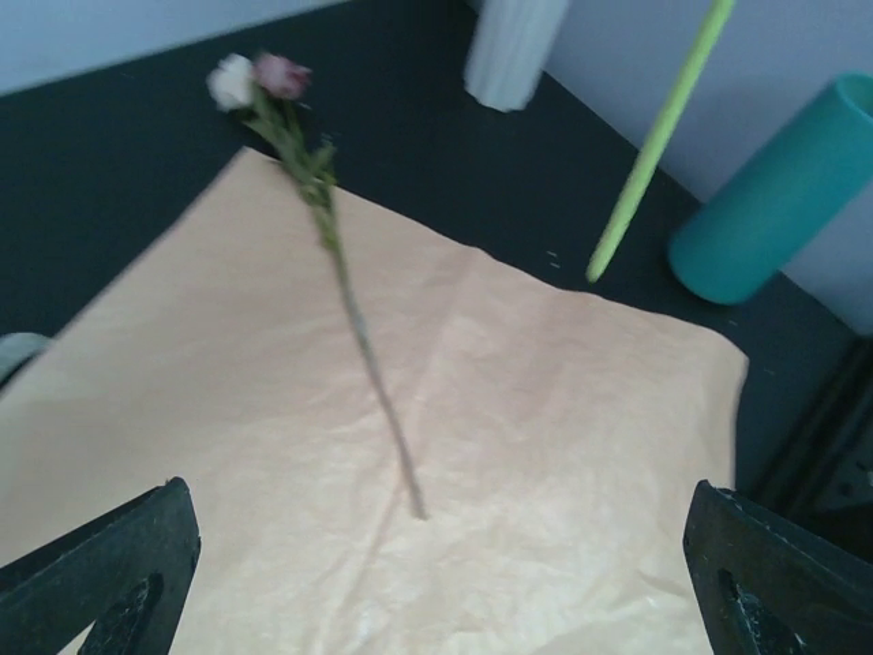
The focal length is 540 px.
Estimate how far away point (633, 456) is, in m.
0.433
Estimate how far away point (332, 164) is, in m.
0.535
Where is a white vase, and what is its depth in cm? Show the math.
Position in the image: (516, 30)
Edge pixels: (476, 32), (544, 59)
Apparent size = √((544 - 476)² + (59 - 32)²) = 73 px
Real size ≈ 8.1 cm
Depth = focal length · real size / apparent size = 540 · 8.1 / 73 = 59.9 cm
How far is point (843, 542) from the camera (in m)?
0.406
